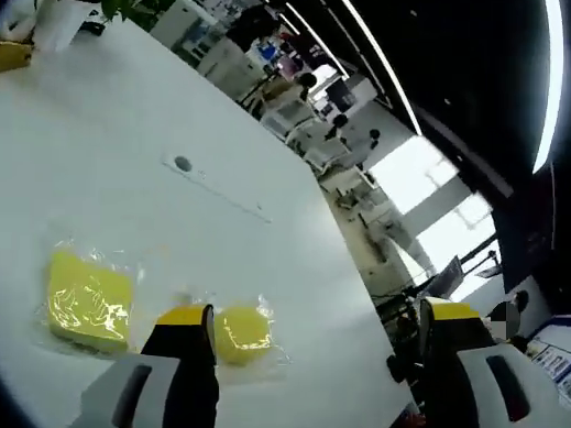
The image puts the spot at (283, 56) at a depth of 2.76 meters.
Taking depth into account, the spot at (283, 56) and the spot at (286, 21) are 3.46 meters apart.
Between the spot at (281, 162) and the spot at (402, 255), the distance is 1.85 meters.
In this image, the depth of the spot at (286, 21) is roughly 4.67 meters.
From the viewpoint of this photo, the spot at (402, 255) is 2.16 meters away.
The spot at (396, 70) sits 3.70 meters from the camera.
In the comparison between the spot at (296, 70) and the spot at (281, 162), the closer to the camera is the spot at (281, 162).
